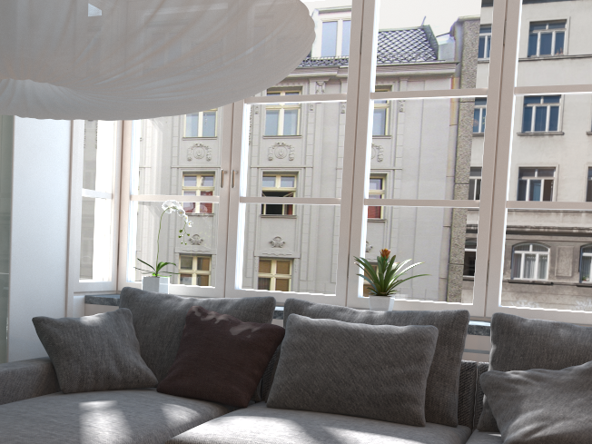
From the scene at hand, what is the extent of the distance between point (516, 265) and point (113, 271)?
2176 inches

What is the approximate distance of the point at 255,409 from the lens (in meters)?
3.25

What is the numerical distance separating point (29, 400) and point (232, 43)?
6.58 feet

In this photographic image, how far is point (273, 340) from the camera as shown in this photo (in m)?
3.48

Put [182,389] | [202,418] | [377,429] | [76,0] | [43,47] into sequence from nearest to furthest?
[76,0] → [43,47] → [377,429] → [202,418] → [182,389]

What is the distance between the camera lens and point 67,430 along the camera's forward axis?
264 cm

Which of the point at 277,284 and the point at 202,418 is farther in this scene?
the point at 277,284

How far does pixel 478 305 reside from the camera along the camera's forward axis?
3.93 metres

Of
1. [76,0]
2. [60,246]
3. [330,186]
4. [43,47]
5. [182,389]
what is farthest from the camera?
[330,186]

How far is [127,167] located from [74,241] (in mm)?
631

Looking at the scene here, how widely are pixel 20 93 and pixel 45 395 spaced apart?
162cm

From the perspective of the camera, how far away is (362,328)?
3363 millimetres

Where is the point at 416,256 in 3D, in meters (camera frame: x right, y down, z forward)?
(8.74, 2.57, 59.46)

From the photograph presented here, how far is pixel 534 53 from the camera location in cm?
5773

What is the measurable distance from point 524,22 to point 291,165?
19.1m

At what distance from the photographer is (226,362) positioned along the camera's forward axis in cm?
341

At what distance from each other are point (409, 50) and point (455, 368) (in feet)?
194

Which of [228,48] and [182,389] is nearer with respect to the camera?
[228,48]

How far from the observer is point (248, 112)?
4039 centimetres

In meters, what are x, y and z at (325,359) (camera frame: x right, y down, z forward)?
(0.12, 0.57, 3.30)

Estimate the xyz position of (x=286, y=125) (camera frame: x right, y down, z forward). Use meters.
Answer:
(-0.80, -7.43, 64.00)

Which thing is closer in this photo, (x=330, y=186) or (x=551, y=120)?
(x=551, y=120)

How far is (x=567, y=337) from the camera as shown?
3.21 metres
